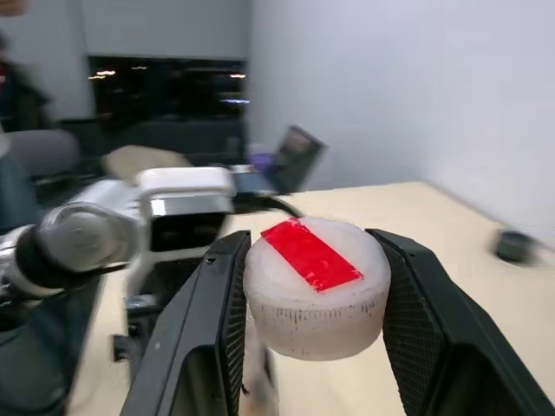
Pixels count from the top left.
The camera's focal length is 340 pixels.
Q1. Judging from the image, how far is the point at x=434, y=272 from the cap at pixel x=314, y=287?
A1. 2.6 centimeters

Q2. depth from camera for the point at x=327, y=306
A2. 7.4 centimeters

Q3. how far away is the point at x=278, y=282 from the point at x=327, y=306
A3. 1.3 centimeters

Q4. How far from the camera would you say the cap at pixel x=314, y=287 is?
A4. 7.8 centimeters

Q5. Looking at this photo, what's the depth of the point at x=410, y=279?
A5. 7.4 centimeters

Q6. distance from camera to the point at x=434, y=272?
A6. 7.4 centimeters

